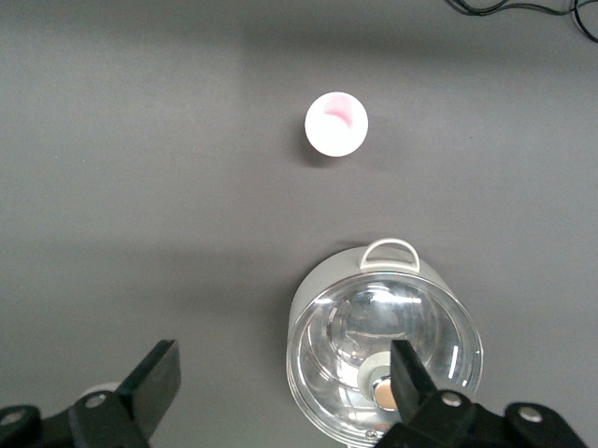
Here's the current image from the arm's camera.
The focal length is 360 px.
Operator: Can you tell me whether the spot at (572, 364) or the spot at (312, 388) is closer to the camera?
Robot: The spot at (312, 388).
Operator: How far do you reckon the spot at (572, 364) is from the spot at (27, 189)? (Unit: millimeters) Roughly is fine. Don't use digits.
Robot: Nine hundred six millimetres.
Operator: How far is the spot at (540, 48) from me, looking through this camera? (Unit: millimeters) Roughly is fine. Don't use digits.
Robot: Four hundred ninety-six millimetres.
